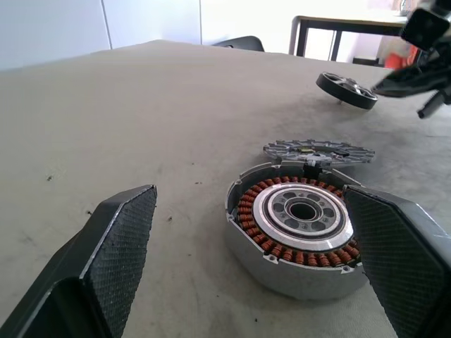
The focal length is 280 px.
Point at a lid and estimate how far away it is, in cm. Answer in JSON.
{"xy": [325, 149], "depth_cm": 23.0}
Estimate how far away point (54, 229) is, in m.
0.166
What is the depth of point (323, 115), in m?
0.332
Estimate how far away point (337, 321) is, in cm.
12.2
